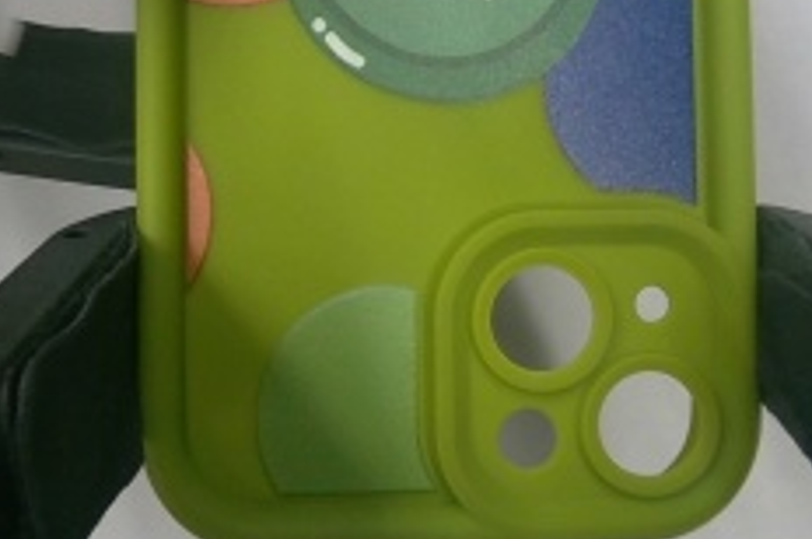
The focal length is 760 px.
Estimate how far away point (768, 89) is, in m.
0.169
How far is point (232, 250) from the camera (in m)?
0.081
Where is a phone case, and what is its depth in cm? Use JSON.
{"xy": [449, 208], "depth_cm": 8.2}
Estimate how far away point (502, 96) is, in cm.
8.2
